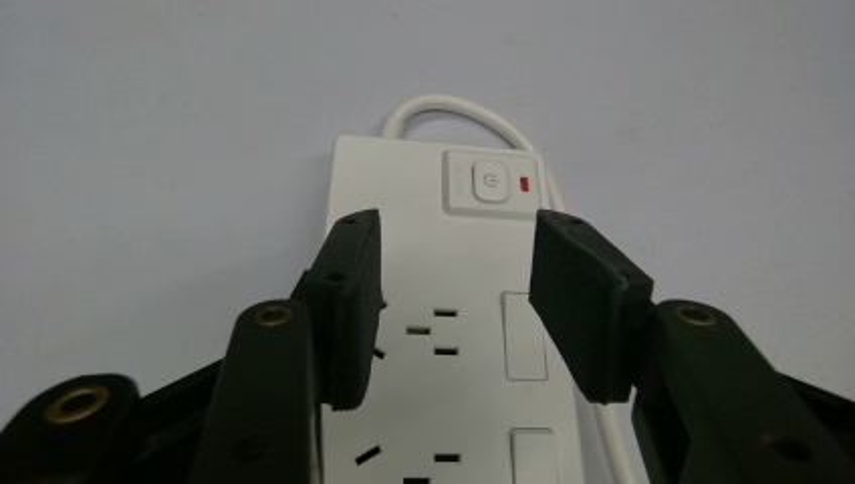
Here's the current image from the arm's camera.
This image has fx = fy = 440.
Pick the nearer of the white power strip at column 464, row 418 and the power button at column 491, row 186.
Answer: the white power strip
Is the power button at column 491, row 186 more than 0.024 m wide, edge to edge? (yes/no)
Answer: no
